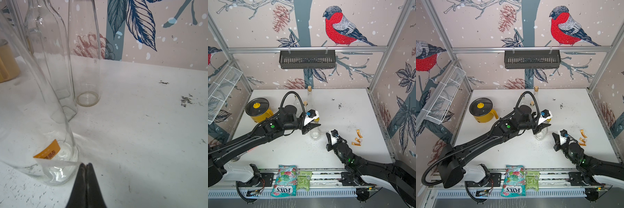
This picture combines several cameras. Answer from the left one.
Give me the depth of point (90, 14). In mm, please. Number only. 207
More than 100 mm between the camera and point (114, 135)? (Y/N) Y
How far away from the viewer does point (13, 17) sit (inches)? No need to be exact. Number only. 24
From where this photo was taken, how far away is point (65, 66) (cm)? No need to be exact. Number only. 21
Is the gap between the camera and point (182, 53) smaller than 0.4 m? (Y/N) N
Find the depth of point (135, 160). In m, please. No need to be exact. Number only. 0.22
